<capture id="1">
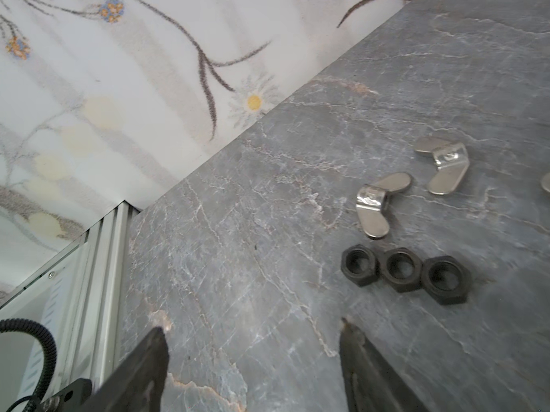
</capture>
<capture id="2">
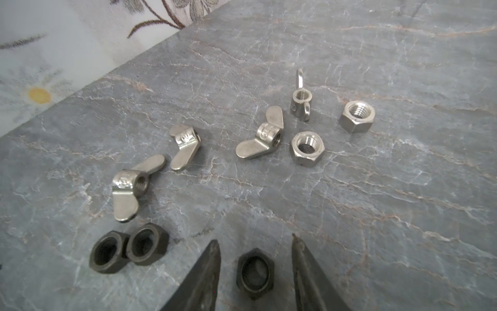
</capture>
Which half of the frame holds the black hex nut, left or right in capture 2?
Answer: left
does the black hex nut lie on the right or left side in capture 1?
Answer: right
